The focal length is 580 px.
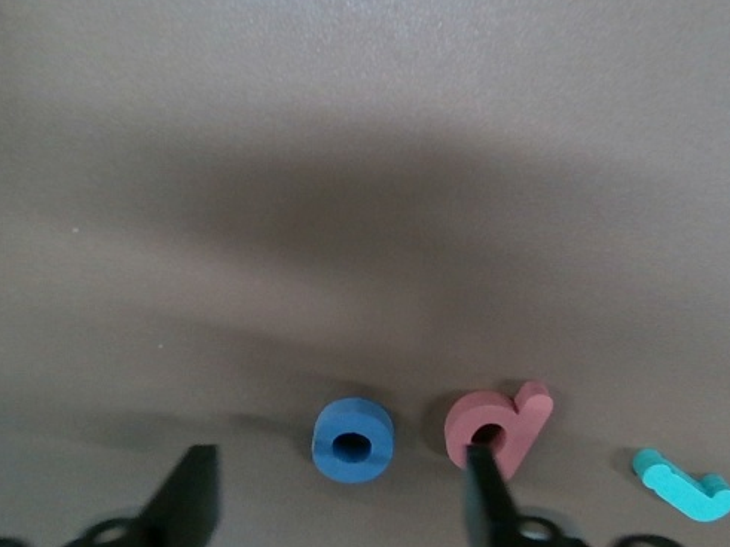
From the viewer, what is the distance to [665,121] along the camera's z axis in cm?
14.8

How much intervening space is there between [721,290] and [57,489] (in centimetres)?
21.0

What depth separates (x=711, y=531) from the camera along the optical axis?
0.628ft

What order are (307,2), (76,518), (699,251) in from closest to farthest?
(307,2), (699,251), (76,518)

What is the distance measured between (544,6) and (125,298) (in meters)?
0.136

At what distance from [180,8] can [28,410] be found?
0.125m

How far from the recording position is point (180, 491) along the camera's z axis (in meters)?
0.133

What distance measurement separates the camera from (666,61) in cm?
14.3

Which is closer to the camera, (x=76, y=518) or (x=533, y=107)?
(x=533, y=107)

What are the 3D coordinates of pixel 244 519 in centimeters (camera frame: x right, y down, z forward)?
(-3.9, 7.9, 18.8)

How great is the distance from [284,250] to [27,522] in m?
0.125

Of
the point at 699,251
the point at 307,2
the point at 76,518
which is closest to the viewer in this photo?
the point at 307,2

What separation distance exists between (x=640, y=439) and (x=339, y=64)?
0.144m

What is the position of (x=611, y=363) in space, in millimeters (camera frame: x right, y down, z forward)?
(74, 27, 171)

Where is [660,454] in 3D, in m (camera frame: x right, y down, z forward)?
(0.093, 0.057, 0.180)

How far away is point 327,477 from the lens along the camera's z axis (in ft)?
0.602

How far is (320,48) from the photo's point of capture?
5.59 inches

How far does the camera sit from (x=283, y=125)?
14.8cm

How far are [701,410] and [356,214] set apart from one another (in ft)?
0.403

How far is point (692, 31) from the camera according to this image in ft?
0.462

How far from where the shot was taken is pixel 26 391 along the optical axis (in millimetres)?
173

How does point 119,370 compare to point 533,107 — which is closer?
point 533,107

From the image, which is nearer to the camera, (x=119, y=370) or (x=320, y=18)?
(x=320, y=18)
